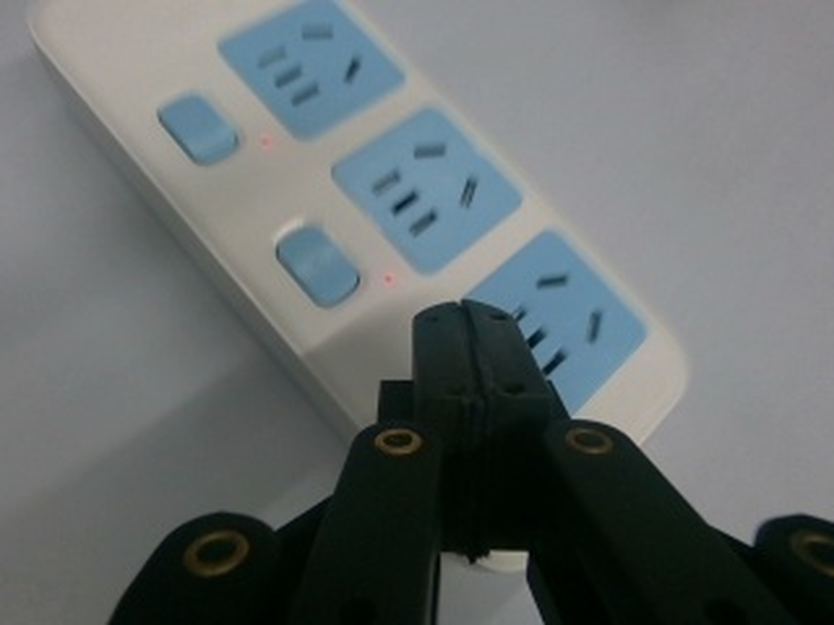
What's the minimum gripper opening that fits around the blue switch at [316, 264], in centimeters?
1.1 centimeters.
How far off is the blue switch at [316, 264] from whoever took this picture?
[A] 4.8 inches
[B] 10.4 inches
A
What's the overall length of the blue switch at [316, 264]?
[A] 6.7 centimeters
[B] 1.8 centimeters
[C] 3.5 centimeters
B
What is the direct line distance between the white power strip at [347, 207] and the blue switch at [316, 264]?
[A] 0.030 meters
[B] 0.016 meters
B
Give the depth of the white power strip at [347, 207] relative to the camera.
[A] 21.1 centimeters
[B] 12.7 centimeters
B
